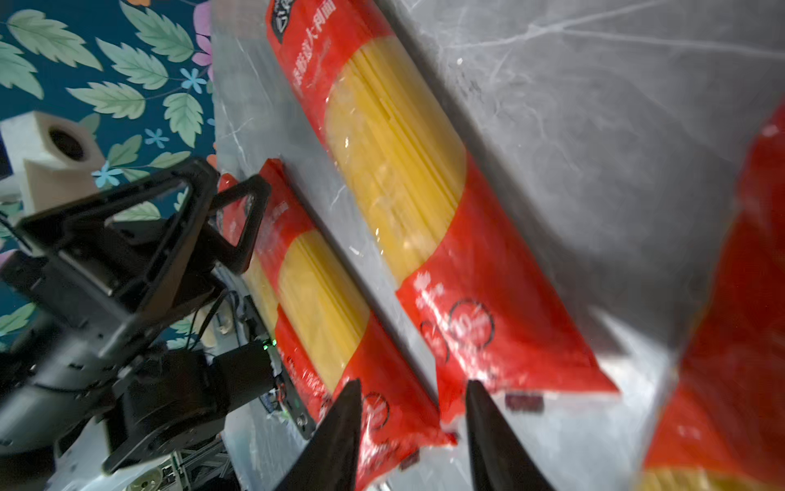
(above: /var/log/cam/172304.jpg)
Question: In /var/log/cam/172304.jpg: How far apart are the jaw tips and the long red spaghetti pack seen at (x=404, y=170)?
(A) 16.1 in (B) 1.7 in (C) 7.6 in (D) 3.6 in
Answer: (D) 3.6 in

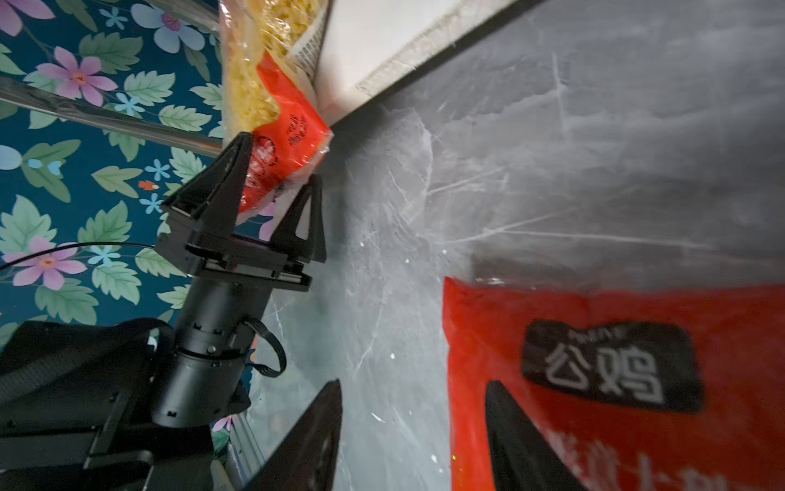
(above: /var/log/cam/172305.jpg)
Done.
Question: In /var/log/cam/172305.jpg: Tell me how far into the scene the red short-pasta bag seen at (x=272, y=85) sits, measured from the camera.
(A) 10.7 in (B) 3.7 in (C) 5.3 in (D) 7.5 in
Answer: (D) 7.5 in

